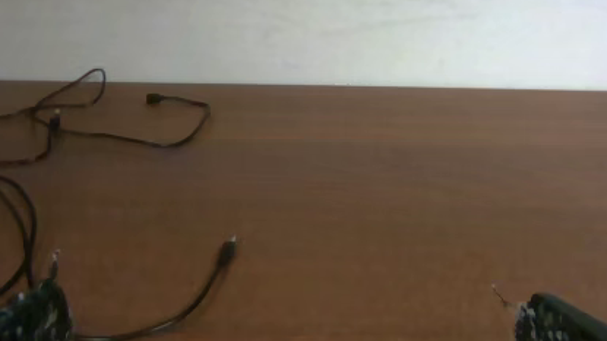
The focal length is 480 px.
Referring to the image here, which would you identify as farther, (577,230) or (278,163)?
(278,163)

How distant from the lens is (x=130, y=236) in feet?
1.228

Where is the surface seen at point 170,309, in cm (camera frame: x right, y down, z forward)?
(-8.7, 9.0, 31.5)

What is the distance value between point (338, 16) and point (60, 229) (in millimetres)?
388

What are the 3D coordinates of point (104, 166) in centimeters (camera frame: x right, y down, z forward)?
(-19.2, -0.5, 45.8)

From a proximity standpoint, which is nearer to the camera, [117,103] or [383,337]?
[383,337]

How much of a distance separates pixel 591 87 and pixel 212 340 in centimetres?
57.2

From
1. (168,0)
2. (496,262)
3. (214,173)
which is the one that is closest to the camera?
(496,262)

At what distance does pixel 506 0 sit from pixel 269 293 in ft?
1.483

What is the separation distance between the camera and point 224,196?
416mm

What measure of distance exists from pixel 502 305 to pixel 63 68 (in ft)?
1.973

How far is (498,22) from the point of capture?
1.867 ft

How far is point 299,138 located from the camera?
50.5 cm

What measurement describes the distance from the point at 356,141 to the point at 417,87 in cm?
17.2

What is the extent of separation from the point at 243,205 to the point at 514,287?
8.52 inches

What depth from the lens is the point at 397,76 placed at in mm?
615

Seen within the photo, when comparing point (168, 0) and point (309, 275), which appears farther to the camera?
point (168, 0)

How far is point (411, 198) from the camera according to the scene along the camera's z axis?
1.365 feet

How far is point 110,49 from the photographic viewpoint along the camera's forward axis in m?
0.617

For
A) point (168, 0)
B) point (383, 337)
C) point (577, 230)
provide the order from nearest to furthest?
point (383, 337) < point (577, 230) < point (168, 0)

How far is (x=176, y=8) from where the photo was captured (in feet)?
1.910

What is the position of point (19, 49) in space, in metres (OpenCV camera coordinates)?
(-0.380, -0.162, 0.625)

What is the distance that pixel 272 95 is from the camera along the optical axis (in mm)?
596
